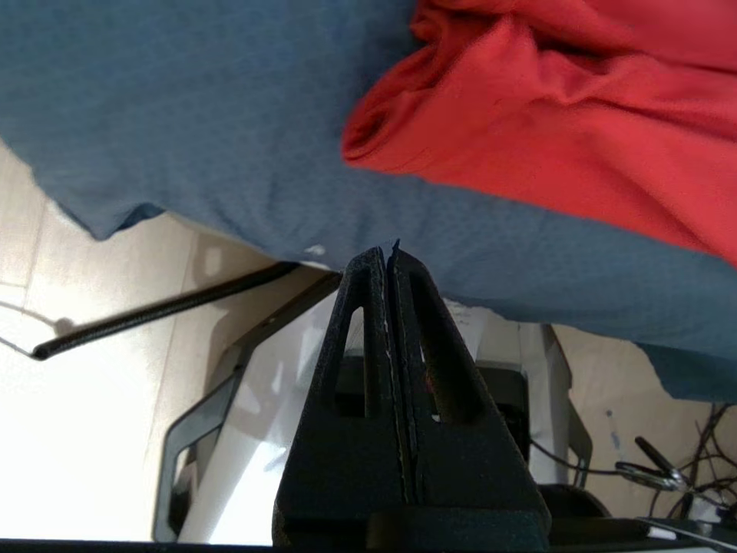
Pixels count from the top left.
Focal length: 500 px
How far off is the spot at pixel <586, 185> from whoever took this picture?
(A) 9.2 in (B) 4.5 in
A
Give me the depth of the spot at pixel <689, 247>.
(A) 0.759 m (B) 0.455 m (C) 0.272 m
C
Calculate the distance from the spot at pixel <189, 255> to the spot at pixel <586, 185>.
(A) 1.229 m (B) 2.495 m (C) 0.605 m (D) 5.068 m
C
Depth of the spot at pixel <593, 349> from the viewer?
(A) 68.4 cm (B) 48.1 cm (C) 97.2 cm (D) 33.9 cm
C
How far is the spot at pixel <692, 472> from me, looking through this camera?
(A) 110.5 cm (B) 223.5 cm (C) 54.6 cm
A
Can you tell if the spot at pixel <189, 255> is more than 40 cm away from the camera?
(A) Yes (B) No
A
